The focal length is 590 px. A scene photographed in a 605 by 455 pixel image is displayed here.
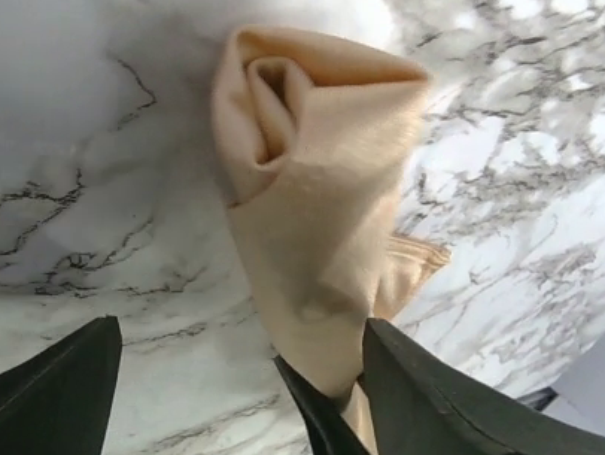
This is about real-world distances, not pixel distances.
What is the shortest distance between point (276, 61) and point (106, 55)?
3.5 cm

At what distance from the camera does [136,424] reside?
0.219 meters

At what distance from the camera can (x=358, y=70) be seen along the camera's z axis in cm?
12.8

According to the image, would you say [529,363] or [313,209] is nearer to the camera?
[313,209]

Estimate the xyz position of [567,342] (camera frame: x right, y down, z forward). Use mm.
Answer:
(273, 119, 613)

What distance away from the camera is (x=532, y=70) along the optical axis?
21.4cm

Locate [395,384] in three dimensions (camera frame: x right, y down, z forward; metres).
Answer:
(0.018, 0.031, 0.114)

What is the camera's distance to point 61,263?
0.472 ft

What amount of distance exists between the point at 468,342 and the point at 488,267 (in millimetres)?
96

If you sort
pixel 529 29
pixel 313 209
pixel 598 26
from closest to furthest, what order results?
pixel 313 209 < pixel 529 29 < pixel 598 26

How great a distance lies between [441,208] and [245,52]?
142 millimetres

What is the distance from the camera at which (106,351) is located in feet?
0.433

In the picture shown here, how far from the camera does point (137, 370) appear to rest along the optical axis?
7.69 inches

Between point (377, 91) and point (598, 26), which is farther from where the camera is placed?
point (598, 26)

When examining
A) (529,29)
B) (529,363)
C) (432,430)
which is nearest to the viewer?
(432,430)

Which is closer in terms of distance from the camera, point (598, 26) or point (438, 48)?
point (438, 48)

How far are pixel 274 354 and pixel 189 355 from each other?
0.157 feet

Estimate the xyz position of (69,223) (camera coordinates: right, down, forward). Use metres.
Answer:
(-0.056, -0.001, 0.137)

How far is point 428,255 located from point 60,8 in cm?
19.4

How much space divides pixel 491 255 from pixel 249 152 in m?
0.221

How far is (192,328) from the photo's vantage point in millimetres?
197

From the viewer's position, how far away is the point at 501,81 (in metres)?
0.207

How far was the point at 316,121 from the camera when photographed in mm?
123
